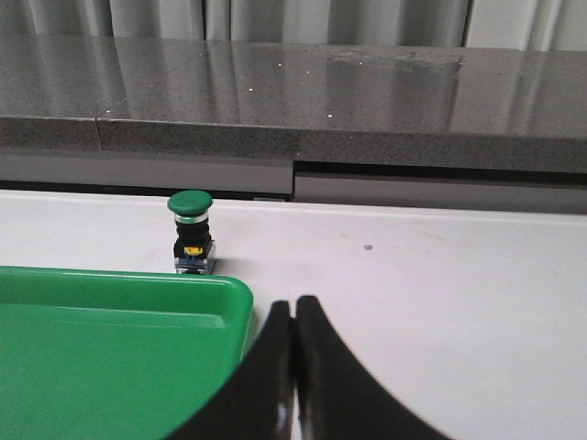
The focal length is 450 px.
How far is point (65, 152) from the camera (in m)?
0.54
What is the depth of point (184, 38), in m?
1.01
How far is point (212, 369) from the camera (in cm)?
32.4
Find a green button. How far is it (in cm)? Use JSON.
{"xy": [193, 202], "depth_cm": 38.7}
